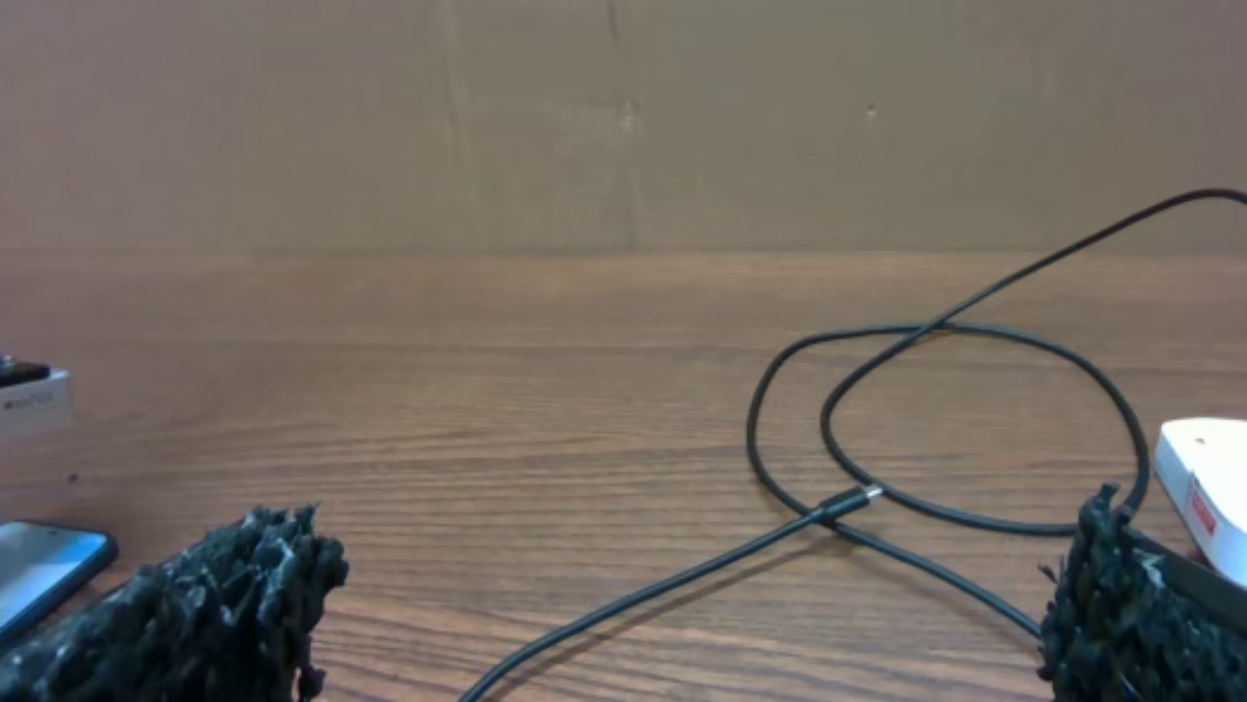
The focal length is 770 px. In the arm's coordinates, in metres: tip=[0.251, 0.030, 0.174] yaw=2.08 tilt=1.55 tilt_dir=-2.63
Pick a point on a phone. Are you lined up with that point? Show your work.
Phone: at (50, 558)
Spot straight below the gripper: below the picture
Offset right in the picture ≈ -0.319 m
Offset up in the picture ≈ 0.193 m
Picture right, in the arm's axes = (cos(yaw), sin(yaw)) = (cos(2.08), sin(2.08)) = (-0.487, 0.873)
Picture up, in the arm's axes = (-sin(yaw), cos(yaw)) = (-0.873, -0.487)
Move = offset right * picture right + offset up * picture up = -0.319 * (-0.487, 0.873) + 0.193 * (-0.873, -0.487) = (-0.013, -0.372) m
Goal = tip + move = (0.251, 0.030) + (-0.013, -0.372) = (0.238, -0.342) m
Distance to move = sqrt((-0.013)^2 + (-0.372)^2) = 0.372 m
Lined up (within 0.02 m)? 0.372 >= 0.02, so no
